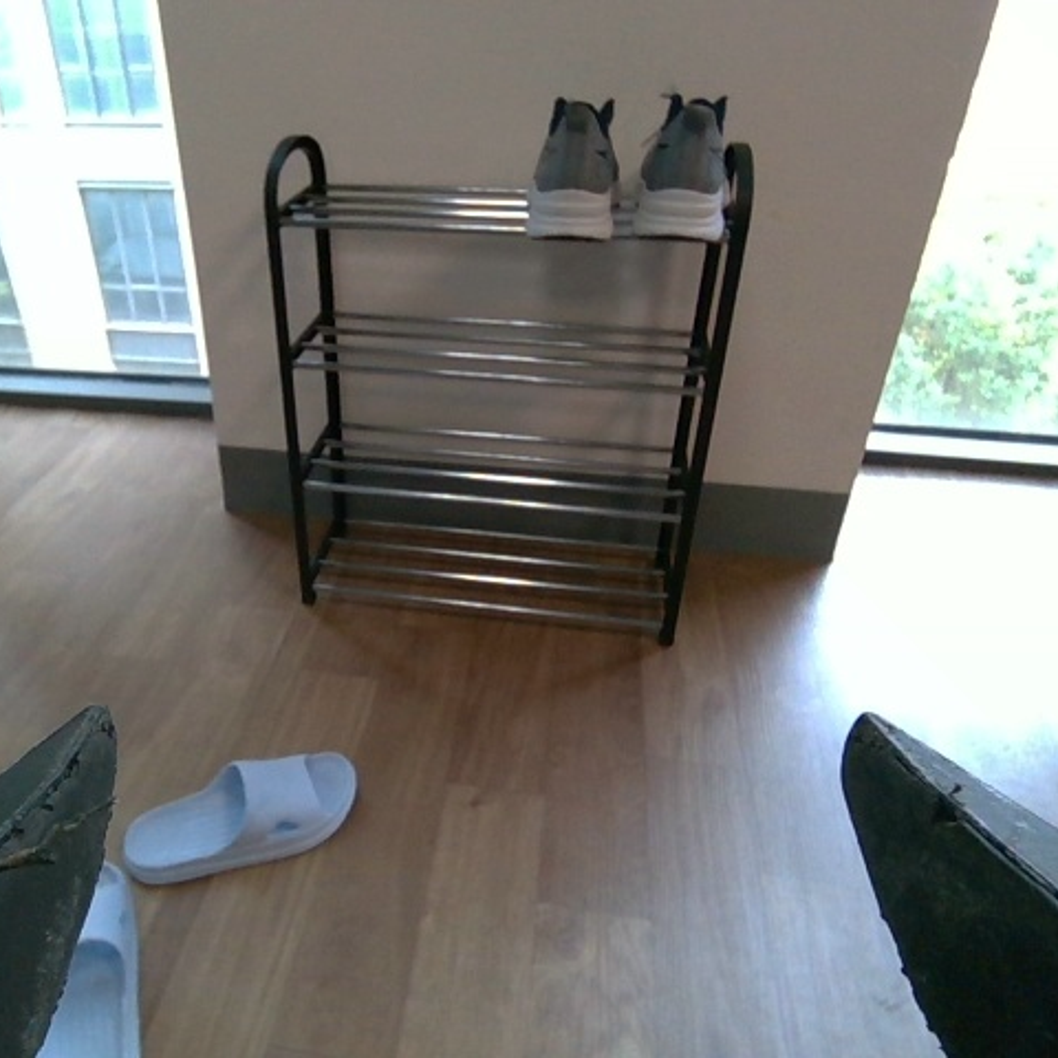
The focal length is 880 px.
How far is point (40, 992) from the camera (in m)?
0.083
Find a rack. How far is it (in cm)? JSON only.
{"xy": [532, 549], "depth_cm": 127.7}
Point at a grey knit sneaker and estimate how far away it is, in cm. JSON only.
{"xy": [571, 197], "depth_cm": 85.3}
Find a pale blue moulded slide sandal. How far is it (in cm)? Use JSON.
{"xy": [267, 810], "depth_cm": 82.8}
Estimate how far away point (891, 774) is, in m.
0.090
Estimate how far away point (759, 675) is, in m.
1.032
